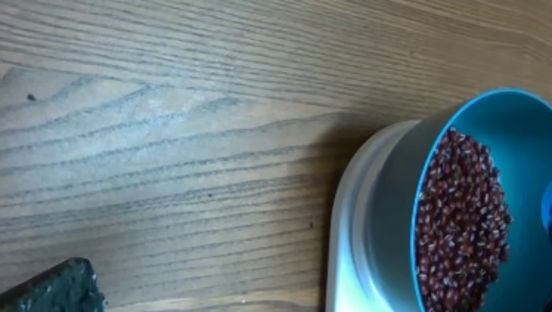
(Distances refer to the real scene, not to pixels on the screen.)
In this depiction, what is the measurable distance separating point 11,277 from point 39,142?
6.5cm

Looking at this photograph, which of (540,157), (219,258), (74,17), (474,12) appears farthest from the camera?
(474,12)

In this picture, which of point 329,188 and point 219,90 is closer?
point 219,90

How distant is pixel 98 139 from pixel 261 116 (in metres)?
0.096

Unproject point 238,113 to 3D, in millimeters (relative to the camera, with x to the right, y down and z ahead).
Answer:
(-22, -27, 302)

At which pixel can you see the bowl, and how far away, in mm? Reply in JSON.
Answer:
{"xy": [511, 130], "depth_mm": 313}

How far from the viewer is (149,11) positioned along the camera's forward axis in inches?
11.03

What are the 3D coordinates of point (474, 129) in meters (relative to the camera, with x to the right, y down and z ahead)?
(0.139, -0.018, 0.320)

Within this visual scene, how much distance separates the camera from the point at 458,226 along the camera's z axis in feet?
0.996

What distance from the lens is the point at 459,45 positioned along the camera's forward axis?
393 mm

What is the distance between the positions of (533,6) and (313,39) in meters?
0.269

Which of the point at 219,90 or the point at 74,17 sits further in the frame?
the point at 219,90

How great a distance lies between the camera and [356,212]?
299 millimetres

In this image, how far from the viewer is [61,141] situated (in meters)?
0.259

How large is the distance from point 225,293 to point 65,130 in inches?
5.01

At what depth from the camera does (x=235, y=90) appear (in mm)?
302

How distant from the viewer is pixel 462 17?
39.7 centimetres

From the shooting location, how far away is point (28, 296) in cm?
8.3
